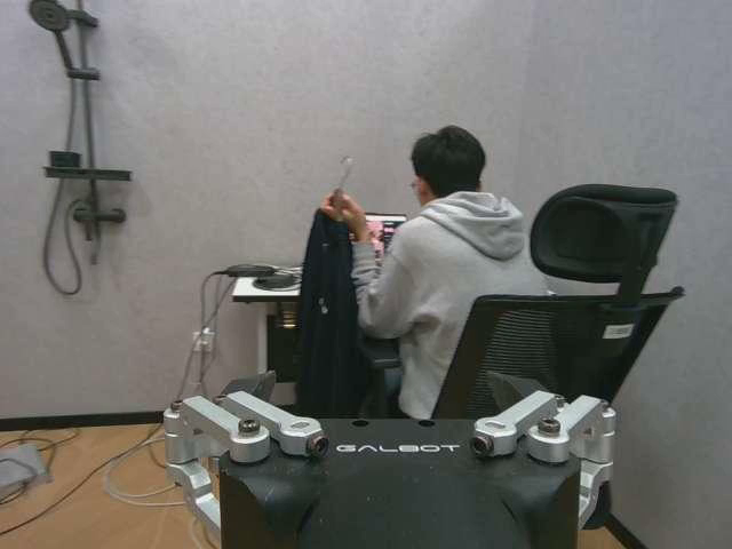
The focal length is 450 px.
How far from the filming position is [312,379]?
1232mm

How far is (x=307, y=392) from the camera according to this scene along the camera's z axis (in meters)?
1.278

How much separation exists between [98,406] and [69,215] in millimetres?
843

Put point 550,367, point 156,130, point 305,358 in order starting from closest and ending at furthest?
point 550,367
point 305,358
point 156,130

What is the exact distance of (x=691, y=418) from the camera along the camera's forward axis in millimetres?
1214

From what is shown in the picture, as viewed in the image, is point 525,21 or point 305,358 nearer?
point 305,358

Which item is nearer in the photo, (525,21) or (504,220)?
(504,220)

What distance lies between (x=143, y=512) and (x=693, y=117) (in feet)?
6.771

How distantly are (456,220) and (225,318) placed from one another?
130.7 cm

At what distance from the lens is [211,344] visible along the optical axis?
1991 mm

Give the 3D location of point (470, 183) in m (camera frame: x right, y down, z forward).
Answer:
(0.277, -0.239, 1.138)

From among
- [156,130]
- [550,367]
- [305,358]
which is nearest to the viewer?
[550,367]

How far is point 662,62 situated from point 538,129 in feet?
2.037

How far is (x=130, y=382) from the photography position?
197.7 cm

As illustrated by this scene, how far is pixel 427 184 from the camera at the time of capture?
1.171m

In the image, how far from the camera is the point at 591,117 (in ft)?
5.249

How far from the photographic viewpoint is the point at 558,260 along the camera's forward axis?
31.58 inches

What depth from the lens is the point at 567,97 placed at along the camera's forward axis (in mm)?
1730

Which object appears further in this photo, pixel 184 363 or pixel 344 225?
pixel 184 363

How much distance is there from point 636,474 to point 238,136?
1874 millimetres

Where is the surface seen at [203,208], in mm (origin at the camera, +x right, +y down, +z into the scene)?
(-663, -289, 1877)

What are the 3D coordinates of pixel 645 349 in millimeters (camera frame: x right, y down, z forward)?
(864, 219, 1355)

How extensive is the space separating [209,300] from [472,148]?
4.364 ft
